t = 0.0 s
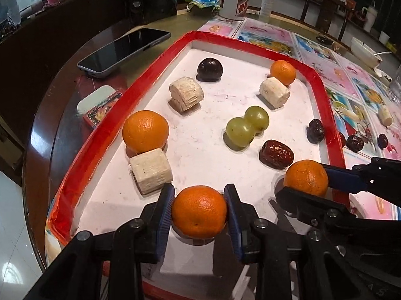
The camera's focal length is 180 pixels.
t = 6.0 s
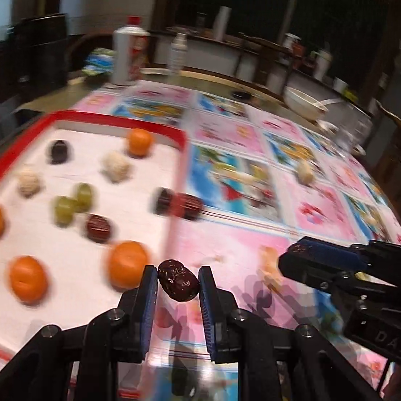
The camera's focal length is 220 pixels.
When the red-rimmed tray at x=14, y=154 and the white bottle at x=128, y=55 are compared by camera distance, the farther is the white bottle.
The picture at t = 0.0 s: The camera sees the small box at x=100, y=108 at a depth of 188 millimetres.
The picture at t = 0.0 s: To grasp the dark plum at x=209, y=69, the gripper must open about 29 millimetres.
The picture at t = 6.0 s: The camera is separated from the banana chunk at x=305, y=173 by 307 millimetres.
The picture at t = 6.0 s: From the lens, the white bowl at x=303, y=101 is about 631 millimetres away.
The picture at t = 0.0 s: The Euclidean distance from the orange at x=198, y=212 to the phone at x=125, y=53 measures 252 millimetres.
